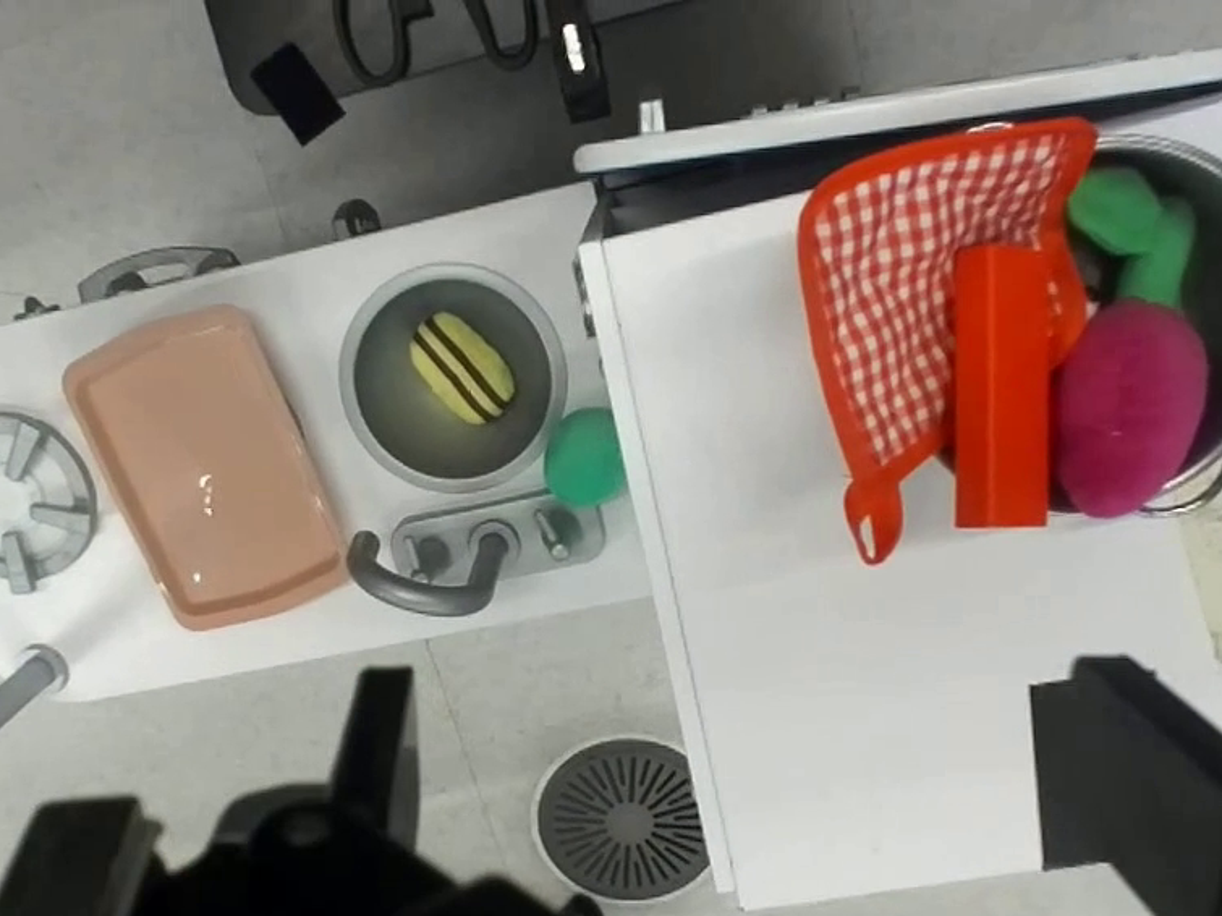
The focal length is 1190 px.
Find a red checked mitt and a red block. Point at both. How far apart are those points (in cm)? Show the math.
Red checked mitt: at (903, 293), depth ≈ 38.8 cm
Red block: at (1001, 389), depth ≈ 38.6 cm
Gap across the image ≈ 4.4 cm
Depth gap = 38.8 - 38.6 = 0.2 cm
Total distance = √(gap across the image² + depth gap²) = √(4.4² + 0.2²) = 4.4 cm
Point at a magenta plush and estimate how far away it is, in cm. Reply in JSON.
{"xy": [1132, 407], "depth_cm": 37.4}
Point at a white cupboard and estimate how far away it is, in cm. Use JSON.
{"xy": [840, 695], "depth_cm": 49.8}
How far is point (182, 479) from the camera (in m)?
0.876
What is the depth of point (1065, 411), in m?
0.391
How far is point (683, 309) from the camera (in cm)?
45.4
